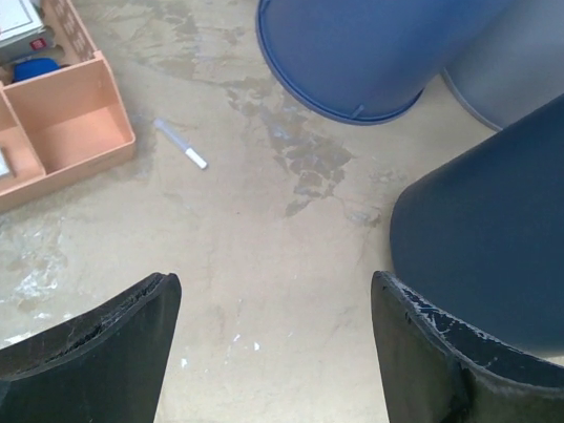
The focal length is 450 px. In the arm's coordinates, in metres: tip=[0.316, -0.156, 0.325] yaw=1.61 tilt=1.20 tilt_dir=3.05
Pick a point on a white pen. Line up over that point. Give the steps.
White pen: pixel (181, 144)
Going straight down, the gripper lands at: (177, 336)
Error right in the image ≈ -0.014 m
Error up in the image ≈ 0.194 m
Image right, in the arm's axes = (cos(yaw), sin(yaw)) = (cos(1.61), sin(1.61)) = (-0.039, 0.999)
Image up, in the arm's axes = (-sin(yaw), cos(yaw)) = (-0.999, -0.039)
Move = error right · image right + error up · image up = -0.014 · (-0.039, 0.999) + 0.194 · (-0.999, -0.039) = (-0.193, -0.022) m
New position = tip + move = (0.316, -0.156) + (-0.193, -0.022) = (0.123, -0.178) m
Distance to move = √((-0.193)² + (-0.022)²) = 0.194 m
Lined up already (within 0.02 m)? 0.194 ≥ 0.02, so no
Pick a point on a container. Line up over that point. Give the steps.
Container: pixel (559, 234)
Going straight down, the gripper lands at: (177, 336)
Error right in the image ≈ 0.242 m
Error up in the image ≈ 0.064 m
Image right, in the arm's axes = (cos(yaw), sin(yaw)) = (cos(1.61), sin(1.61)) = (-0.039, 0.999)
Image up, in the arm's axes = (-sin(yaw), cos(yaw)) = (-0.999, -0.039)
Move = error right · image right + error up · image up = 0.242 · (-0.039, 0.999) + 0.064 · (-0.999, -0.039) = (-0.073, 0.239) m
New position = tip + move = (0.316, -0.156) + (-0.073, 0.239) = (0.243, 0.083) m
Distance to move = √((-0.073)² + 0.239²) = 0.250 m
Lined up already (within 0.02 m)? 0.250 ≥ 0.02, so no
